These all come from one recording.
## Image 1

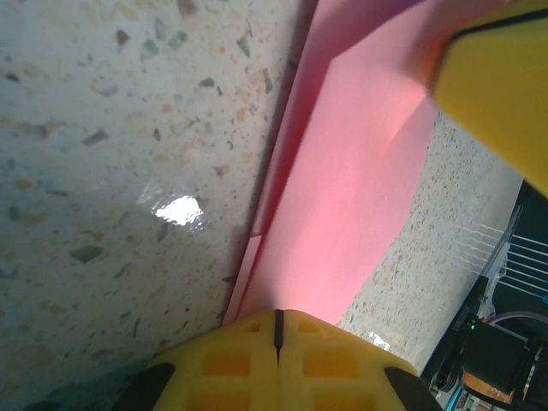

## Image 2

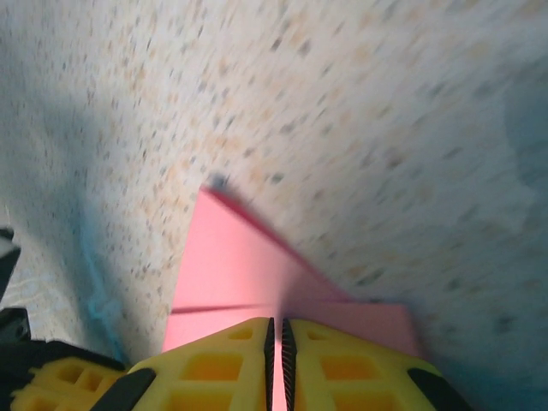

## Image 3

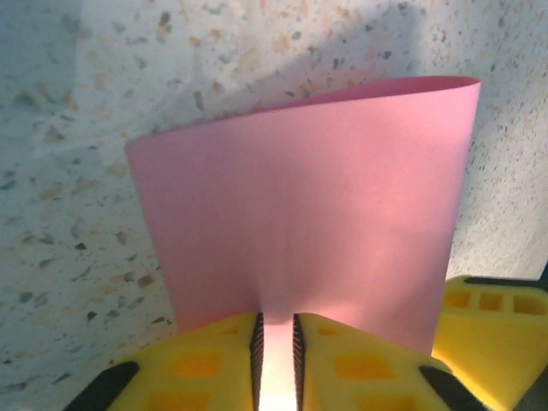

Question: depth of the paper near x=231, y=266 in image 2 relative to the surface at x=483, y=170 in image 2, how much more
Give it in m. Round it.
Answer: 0.05 meters

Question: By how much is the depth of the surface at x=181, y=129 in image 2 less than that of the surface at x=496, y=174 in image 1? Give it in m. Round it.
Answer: 0.19 meters

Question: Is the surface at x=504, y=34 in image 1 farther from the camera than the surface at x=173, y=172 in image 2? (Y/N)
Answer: N

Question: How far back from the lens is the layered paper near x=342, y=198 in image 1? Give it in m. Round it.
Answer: 0.10 meters

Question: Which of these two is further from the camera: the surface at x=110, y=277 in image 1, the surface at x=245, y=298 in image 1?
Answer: The surface at x=245, y=298 in image 1

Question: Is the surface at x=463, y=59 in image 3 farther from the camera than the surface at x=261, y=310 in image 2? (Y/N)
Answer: Y

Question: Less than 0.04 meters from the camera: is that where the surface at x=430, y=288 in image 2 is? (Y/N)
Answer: N

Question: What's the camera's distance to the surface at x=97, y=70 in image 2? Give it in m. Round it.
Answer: 0.14 meters

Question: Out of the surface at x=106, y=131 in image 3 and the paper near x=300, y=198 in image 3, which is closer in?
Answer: The surface at x=106, y=131 in image 3

